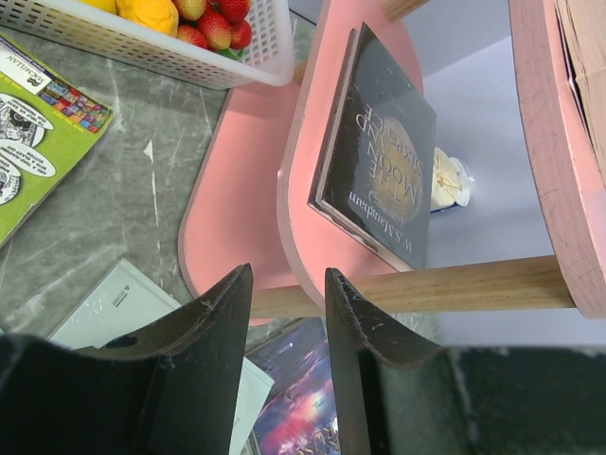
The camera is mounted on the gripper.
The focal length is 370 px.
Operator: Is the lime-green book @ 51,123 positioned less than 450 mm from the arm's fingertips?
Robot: yes
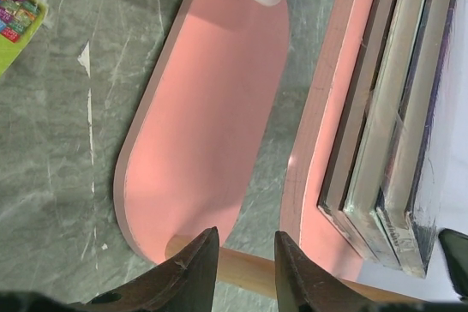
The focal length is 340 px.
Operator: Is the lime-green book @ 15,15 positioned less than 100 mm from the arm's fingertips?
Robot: no
